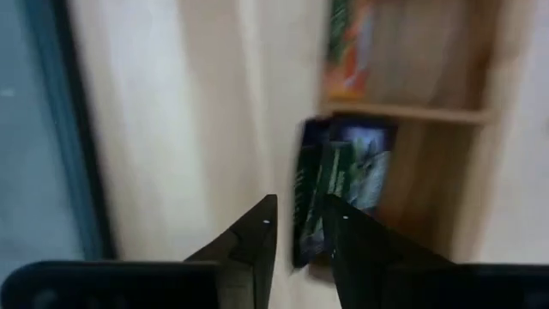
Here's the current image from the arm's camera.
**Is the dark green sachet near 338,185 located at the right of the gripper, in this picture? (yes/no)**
Yes

